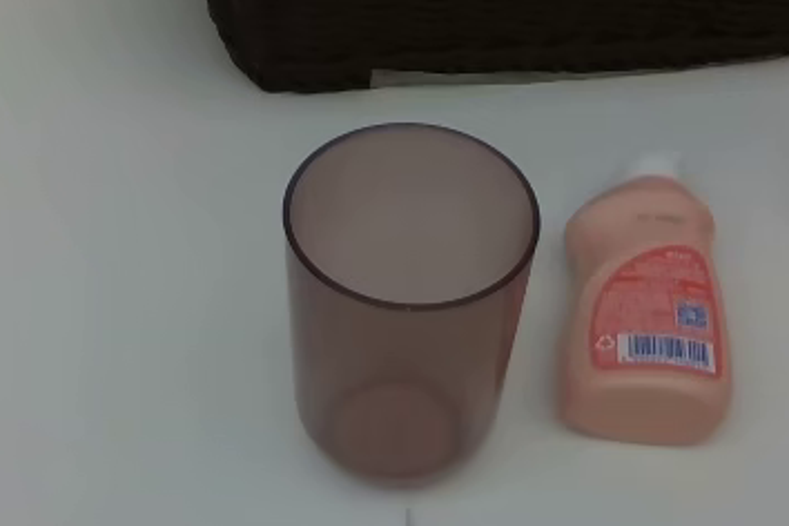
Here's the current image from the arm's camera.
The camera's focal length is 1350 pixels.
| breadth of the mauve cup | 6 cm |
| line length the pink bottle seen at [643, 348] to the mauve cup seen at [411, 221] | 9 cm |
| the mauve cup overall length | 11 cm |
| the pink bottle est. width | 5 cm |
